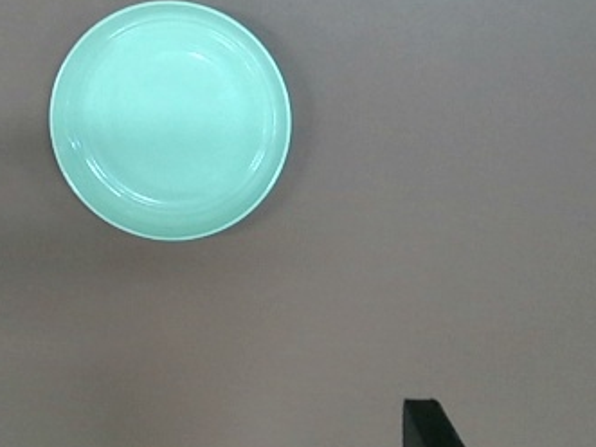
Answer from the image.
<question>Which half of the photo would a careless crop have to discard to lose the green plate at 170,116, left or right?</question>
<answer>Left.</answer>
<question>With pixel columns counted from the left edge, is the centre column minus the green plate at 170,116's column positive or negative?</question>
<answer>Positive.</answer>
